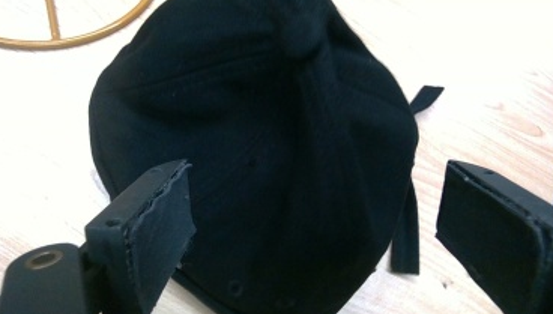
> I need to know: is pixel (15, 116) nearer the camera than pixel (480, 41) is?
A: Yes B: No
A
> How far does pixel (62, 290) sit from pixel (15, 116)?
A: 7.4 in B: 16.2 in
A
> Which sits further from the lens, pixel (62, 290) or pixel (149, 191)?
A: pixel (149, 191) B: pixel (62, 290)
A
